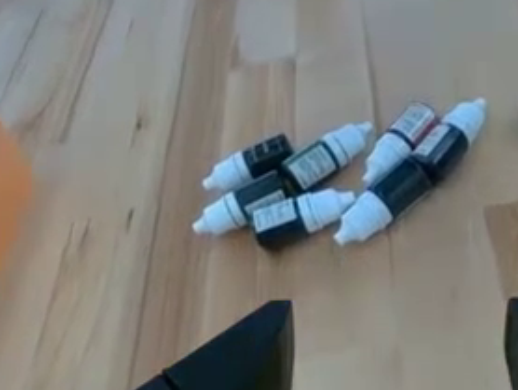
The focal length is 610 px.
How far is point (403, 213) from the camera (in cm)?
27.6
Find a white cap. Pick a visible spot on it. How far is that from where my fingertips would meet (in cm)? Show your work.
Where the fingertips would meet: pixel (404, 330), depth ~ 11.0 cm
White cap: pixel (368, 217), depth ~ 26.3 cm
Forward = object depth - fingertip depth = 26.3 - 11.0 = 15.3 cm
Right of the fingertips ~ -0.2 cm
Down from the fingertips ~ -2.2 cm
Straight-line distance = sqrt(forward**2 + right**2 + down**2) = sqrt(15.3**2 + (-0.2)**2 + (-2.2)**2) = 15.5 cm
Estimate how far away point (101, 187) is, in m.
0.35
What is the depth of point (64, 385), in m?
0.27
